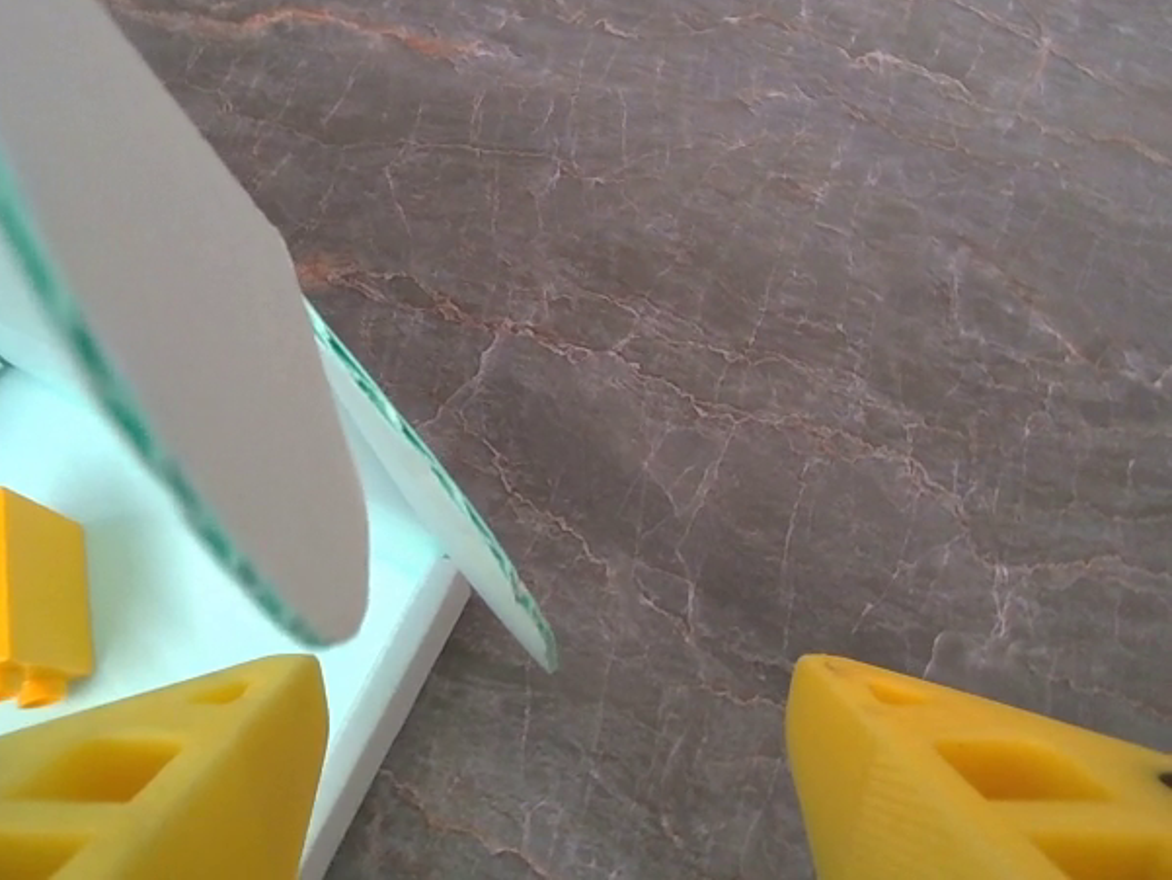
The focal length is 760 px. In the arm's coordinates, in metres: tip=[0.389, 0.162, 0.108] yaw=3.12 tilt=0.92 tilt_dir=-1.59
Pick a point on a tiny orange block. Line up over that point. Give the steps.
Tiny orange block: pixel (8, 578)
Going straight down, the gripper lands at: (556, 735)
Gap right in the image: about -0.115 m
Gap up in the image: about 0.027 m
Image right, in the arm's axes = (cos(yaw), sin(yaw)) = (cos(3.12), sin(3.12)) = (-1.000, 0.022)
Image up, in the arm's axes = (-sin(yaw), cos(yaw)) = (-0.022, -1.000)
Move = gap right * image right + gap up * image up = -0.115 * (-1.000, 0.022) + 0.027 * (-0.022, -1.000) = (0.114, -0.030) m
Target = tip + move = (0.389, 0.162) + (0.114, -0.030) = (0.503, 0.132) m
Length of the move = sqrt(0.114^2 + (-0.030)^2) = 0.118 m
Lined up to begin with (within 0.02 m)? 0.118 >= 0.02, so no
